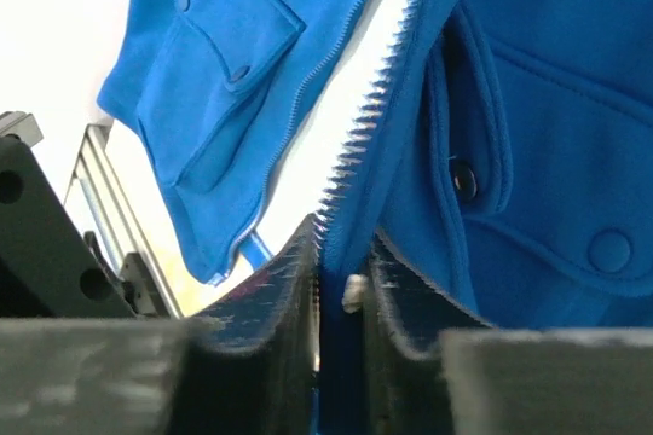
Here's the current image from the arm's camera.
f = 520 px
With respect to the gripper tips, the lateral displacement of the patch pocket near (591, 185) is 9 cm right.
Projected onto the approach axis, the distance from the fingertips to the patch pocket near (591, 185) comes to 4 cm.
